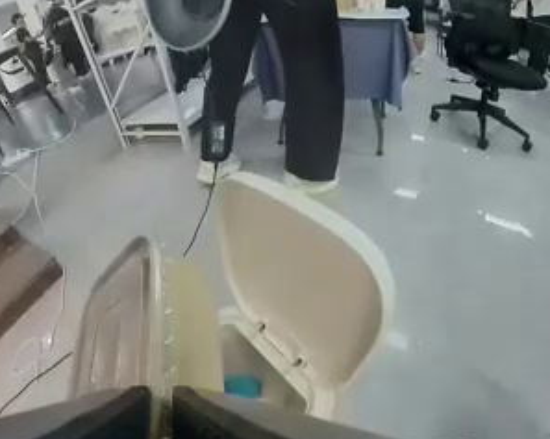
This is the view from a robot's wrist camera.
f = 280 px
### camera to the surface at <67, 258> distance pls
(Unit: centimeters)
100 cm.

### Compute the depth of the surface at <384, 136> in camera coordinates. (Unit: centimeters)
169 cm.

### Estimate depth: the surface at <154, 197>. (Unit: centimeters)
132 cm.

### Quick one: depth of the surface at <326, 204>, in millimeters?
1225 mm.

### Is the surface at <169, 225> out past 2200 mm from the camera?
No.

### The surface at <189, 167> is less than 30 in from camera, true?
No.

